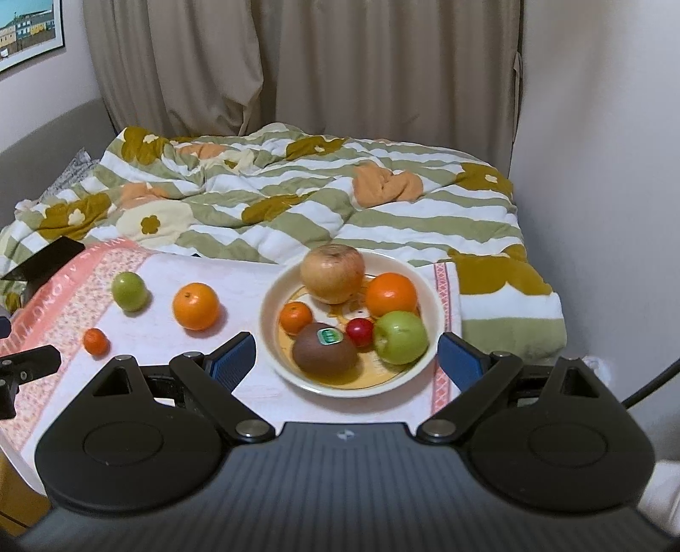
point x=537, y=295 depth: 47.6 cm
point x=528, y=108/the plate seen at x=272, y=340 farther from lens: point x=528, y=108
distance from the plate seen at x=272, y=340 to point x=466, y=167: 98.2 cm
